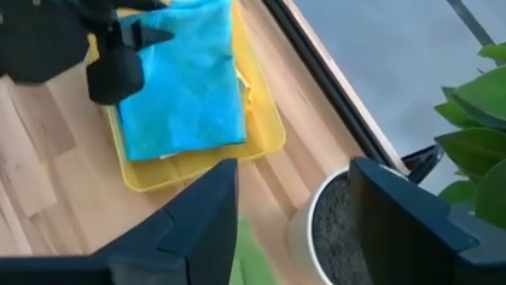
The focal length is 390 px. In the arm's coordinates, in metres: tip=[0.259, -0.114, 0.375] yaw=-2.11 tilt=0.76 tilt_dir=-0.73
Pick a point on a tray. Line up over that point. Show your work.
Tray: at (266, 135)
Going straight down, the gripper lands at: (211, 246)
Offset right in the image ≈ 0.066 m
Offset up in the image ≈ 0.140 m
Image right, in the arm's axes = (cos(yaw), sin(yaw)) = (cos(-2.11), sin(-2.11)) = (-0.513, -0.858)
Image up, in the arm's axes = (-sin(yaw), cos(yaw)) = (0.858, -0.513)
Move = offset right × image right + offset up × image up = 0.066 × (-0.513, -0.858) + 0.140 × (0.858, -0.513) = (0.086, -0.128) m
Target = tip + move = (0.259, -0.114) + (0.086, -0.128) = (0.345, -0.242) m
Length of the move = √(0.086² + (-0.128)²) = 0.154 m
Lined up before the move (within 0.02 m)? 0.154 ≥ 0.02, so no
